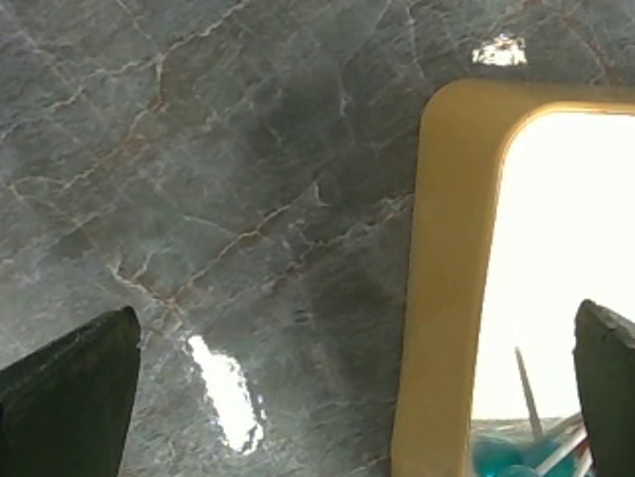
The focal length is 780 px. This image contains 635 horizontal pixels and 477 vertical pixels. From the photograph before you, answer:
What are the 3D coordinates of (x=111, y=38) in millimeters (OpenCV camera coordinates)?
(-43, -42, 165)

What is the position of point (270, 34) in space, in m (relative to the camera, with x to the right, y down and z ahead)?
(-0.010, -0.044, 0.169)

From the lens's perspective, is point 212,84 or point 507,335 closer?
point 212,84

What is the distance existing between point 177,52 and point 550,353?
0.120 meters

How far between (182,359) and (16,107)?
68mm

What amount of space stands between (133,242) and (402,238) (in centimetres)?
6.3

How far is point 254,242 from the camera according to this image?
0.597 ft

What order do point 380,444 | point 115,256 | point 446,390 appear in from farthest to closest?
point 380,444, point 115,256, point 446,390

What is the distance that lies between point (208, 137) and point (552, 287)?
94mm

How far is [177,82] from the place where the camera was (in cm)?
16.9

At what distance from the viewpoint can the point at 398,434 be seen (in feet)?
0.639

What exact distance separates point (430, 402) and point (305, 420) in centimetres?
4.3

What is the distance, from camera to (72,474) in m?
0.117

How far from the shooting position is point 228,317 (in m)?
0.187

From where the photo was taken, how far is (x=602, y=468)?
0.130 metres

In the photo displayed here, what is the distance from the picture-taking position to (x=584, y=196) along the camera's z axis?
0.622 ft

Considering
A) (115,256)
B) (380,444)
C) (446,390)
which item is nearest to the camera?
(446,390)

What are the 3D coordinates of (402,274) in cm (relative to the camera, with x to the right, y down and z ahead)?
(2.1, 0.9, 18.9)

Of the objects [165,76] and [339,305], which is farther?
[339,305]

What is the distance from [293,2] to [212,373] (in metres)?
0.089

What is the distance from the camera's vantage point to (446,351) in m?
0.155

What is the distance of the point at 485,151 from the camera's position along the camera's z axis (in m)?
0.135

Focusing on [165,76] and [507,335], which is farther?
[507,335]
